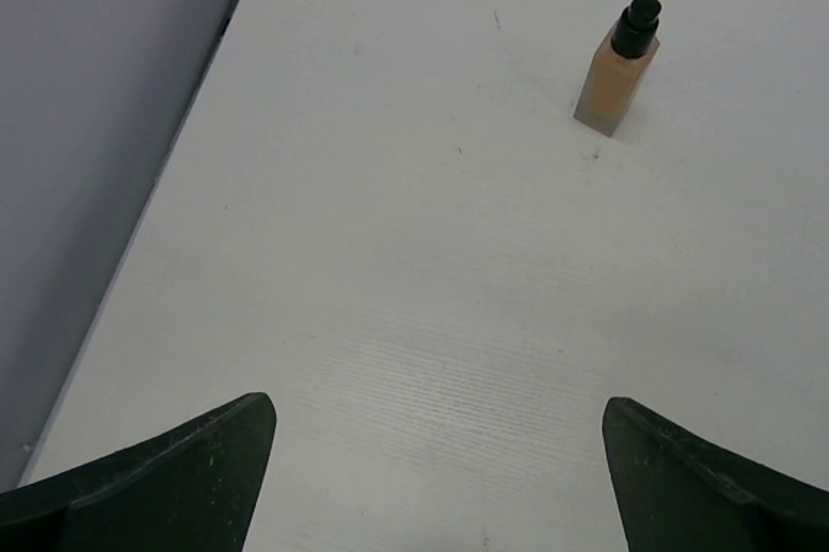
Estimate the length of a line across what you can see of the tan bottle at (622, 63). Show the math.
Actual span ≈ 3.1 cm
Endpoints: (598, 51), (643, 73)
Span in pixels = √((643 - 598)² + (73 - 51)²) = 50 px
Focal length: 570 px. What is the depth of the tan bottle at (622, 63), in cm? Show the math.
Distance from the camera = focal length × actual span / span in pixels = 570 × 3.1 / 50 = 35.3 cm
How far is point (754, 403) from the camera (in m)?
0.355
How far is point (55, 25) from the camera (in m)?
0.318
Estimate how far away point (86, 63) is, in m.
0.345
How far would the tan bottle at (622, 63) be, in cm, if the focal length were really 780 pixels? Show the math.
Distance from the camera = focal length × actual span / span in pixels = 780 × 3.1 / 50 = 48.4 cm
